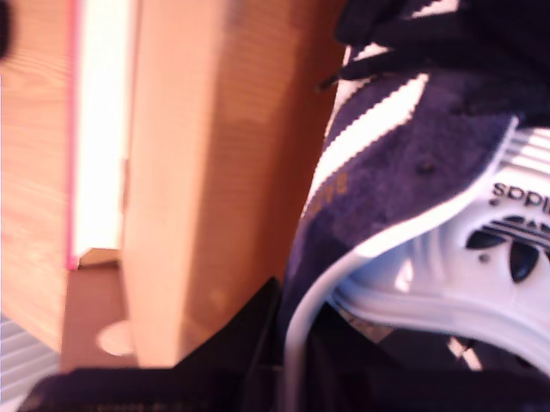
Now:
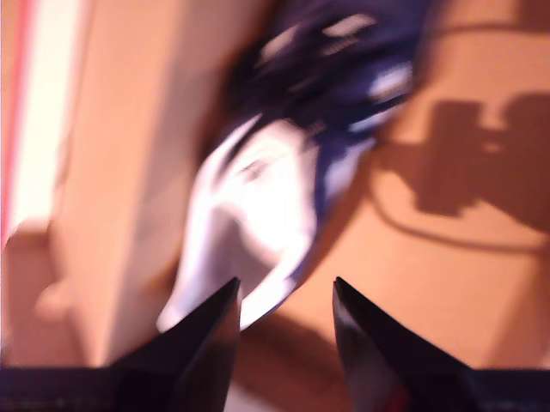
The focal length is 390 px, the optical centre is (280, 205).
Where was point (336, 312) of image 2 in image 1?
on the gripper
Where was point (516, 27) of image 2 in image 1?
out of view
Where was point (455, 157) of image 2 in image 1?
out of view
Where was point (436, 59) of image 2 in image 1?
out of view
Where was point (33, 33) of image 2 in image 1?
[93, 36]
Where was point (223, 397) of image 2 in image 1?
on the gripper
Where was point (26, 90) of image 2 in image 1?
[88, 100]
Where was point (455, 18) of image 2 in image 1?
out of view
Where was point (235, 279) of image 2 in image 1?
on the gripper
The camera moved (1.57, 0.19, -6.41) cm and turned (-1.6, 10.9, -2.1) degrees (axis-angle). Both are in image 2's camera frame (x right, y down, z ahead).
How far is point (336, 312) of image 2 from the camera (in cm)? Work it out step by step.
Same point in image 1: it moves with the camera, so can't triangulate
Estimated depth ≈ 12.2 cm
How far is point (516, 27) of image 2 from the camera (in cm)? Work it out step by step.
Same point in image 1: out of view, so can't triangulate
Estimated depth ≈ 22.8 cm
